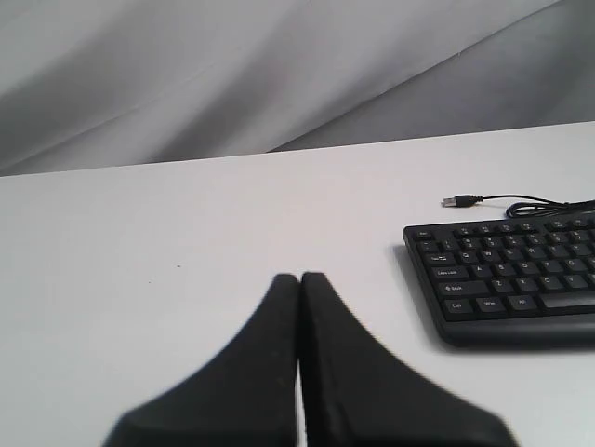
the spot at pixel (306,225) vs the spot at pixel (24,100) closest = the spot at pixel (306,225)
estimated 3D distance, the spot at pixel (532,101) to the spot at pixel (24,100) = 908 millimeters
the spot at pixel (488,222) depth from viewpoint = 443 millimeters
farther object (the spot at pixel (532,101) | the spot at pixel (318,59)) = the spot at pixel (532,101)
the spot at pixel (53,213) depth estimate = 509 millimeters
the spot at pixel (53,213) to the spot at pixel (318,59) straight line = 486 millimeters
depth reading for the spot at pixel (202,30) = 692 millimeters
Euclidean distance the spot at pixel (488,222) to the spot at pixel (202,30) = 495 millimeters
